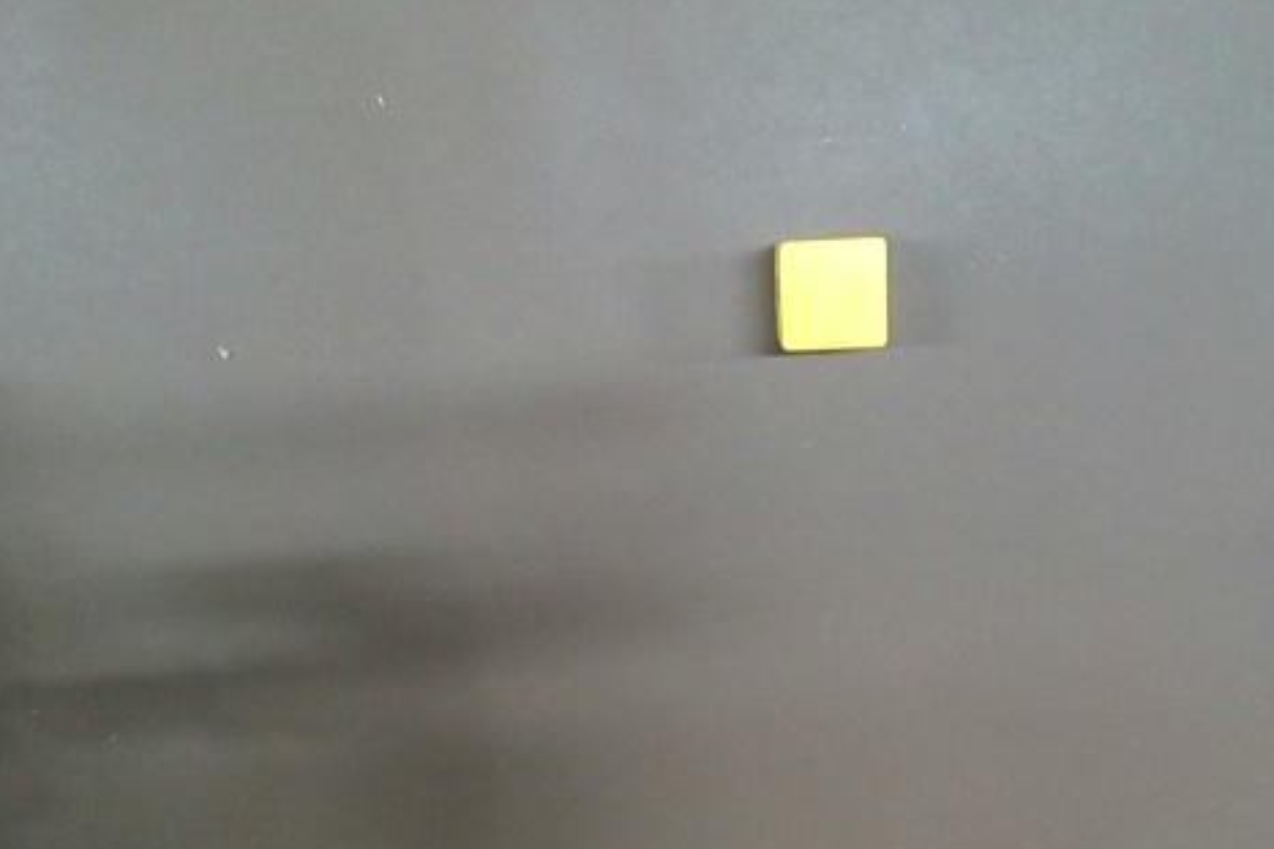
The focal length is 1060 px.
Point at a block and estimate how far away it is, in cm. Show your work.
Location: (830, 282)
Opposite edges: (829, 238), (833, 350)
Size in the image = sqrt((833 - 829)^2 + (350 - 238)^2) = 112 px
Physical size: about 5.1 cm
Depth = focal length * physical size / size in the image = 1060 * 5.1 / 112 = 48.3 cm
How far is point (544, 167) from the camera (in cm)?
51.2
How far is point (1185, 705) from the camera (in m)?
0.595
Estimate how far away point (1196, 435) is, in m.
0.550
